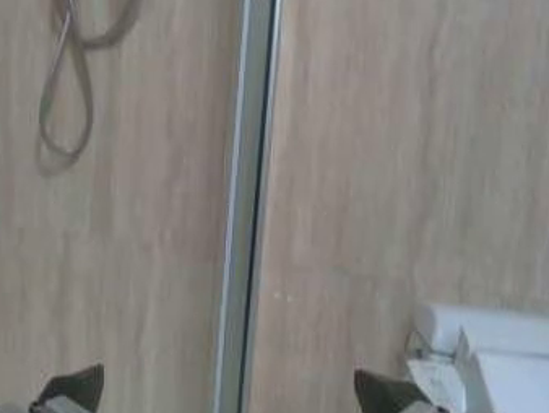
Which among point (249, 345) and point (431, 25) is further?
point (431, 25)

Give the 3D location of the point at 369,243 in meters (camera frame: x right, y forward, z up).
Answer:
(0.217, 1.281, -0.064)

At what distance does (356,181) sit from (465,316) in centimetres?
31.5

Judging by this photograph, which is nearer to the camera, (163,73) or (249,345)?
(249,345)

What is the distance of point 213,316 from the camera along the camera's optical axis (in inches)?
49.49

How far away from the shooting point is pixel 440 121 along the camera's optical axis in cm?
126.9

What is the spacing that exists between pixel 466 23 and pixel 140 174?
783mm

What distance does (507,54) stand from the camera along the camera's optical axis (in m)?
1.268

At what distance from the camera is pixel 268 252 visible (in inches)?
49.56

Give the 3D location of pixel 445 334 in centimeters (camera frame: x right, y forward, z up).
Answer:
(33.8, 111.8, -19.2)

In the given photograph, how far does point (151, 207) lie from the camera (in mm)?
1227

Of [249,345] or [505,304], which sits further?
[505,304]

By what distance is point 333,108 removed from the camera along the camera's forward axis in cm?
124.7

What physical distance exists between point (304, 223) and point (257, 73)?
47.5cm

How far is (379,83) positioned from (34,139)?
806mm

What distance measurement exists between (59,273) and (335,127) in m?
0.703

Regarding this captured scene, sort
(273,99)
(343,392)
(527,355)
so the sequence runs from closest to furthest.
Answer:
(273,99) < (527,355) < (343,392)

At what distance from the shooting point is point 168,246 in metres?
1.238

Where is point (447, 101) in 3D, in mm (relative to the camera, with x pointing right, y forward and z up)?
(386, 1267, 179)

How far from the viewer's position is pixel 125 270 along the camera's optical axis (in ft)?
4.050

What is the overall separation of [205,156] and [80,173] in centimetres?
29.8

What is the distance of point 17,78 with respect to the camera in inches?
46.27

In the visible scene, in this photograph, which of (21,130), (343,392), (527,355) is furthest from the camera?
(343,392)
